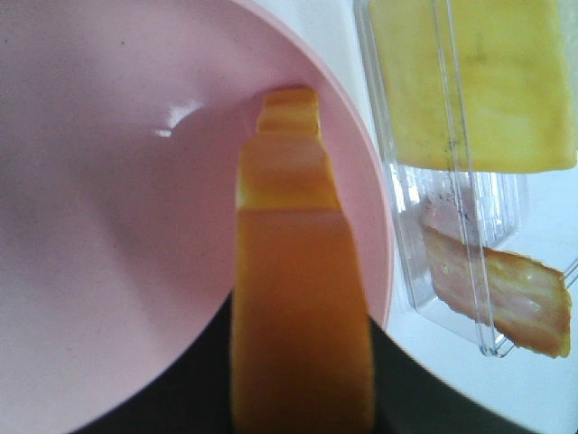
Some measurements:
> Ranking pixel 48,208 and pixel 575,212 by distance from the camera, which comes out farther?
pixel 575,212
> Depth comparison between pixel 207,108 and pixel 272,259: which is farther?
pixel 207,108
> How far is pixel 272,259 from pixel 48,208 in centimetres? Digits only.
10.7
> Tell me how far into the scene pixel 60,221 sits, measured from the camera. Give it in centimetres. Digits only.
14.4
